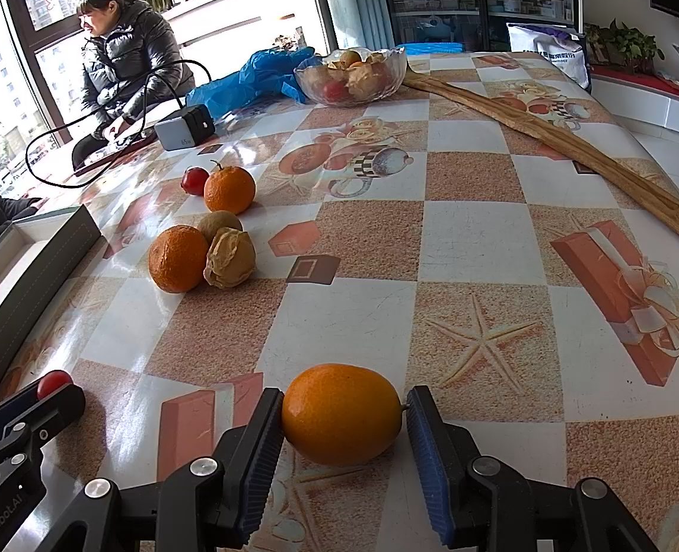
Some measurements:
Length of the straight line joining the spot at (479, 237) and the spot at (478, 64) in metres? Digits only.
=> 0.379
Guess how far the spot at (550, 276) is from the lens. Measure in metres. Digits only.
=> 0.151
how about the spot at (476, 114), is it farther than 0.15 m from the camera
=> Yep
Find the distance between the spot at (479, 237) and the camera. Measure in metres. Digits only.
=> 0.178
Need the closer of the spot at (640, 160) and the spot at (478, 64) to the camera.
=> spot at (640, 160)
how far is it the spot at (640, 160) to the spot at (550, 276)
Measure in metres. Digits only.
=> 0.165
